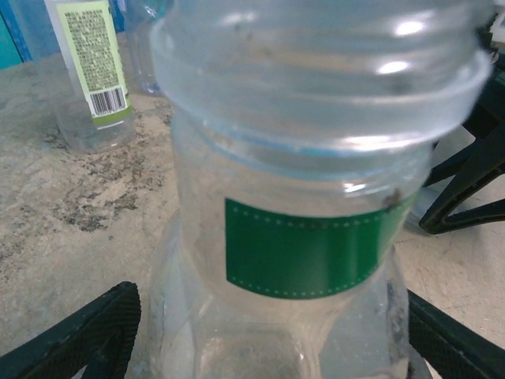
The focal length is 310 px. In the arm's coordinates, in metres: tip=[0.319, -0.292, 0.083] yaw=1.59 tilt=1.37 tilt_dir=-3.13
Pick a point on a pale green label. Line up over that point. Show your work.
Pale green label: at (87, 21)
Going straight down, the gripper lands: below the picture
Error right in the picture ≈ -0.116 m
Error up in the picture ≈ 0.181 m
Picture right, in the arm's axes = (cos(yaw), sin(yaw)) = (cos(1.59), sin(1.59)) = (-0.019, 1.000)
Picture up, in the arm's axes = (-sin(yaw), cos(yaw)) = (-1.000, -0.019)
Move = error right · picture right + error up · picture up = -0.116 · (-0.019, 1.000) + 0.181 · (-1.000, -0.019) = (-0.179, -0.119) m
Goal = tip + move = (0.319, -0.292) + (-0.179, -0.119) = (0.140, -0.411) m
Length of the move = √((-0.179)² + (-0.119)²) = 0.215 m
Lined up to begin with (within 0.02 m)? 0.215 ≥ 0.02, so no
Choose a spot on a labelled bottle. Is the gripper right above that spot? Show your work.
Labelled bottle: at (71, 39)
Going straight down, the gripper lands: below the picture
Error right in the picture ≈ -0.127 m
Error up in the picture ≈ 0.175 m
Picture right, in the arm's axes = (cos(yaw), sin(yaw)) = (cos(1.59), sin(1.59)) = (-0.019, 1.000)
Picture up, in the arm's axes = (-sin(yaw), cos(yaw)) = (-1.000, -0.019)
Move = error right · picture right + error up · picture up = -0.127 · (-0.019, 1.000) + 0.175 · (-1.000, -0.019) = (-0.173, -0.130) m
Goal = tip + move = (0.319, -0.292) + (-0.173, -0.130) = (0.146, -0.422) m
Length of the move = √((-0.173)² + (-0.130)²) = 0.216 m
Lined up (within 0.02 m)? 0.216 ≥ 0.02, so no
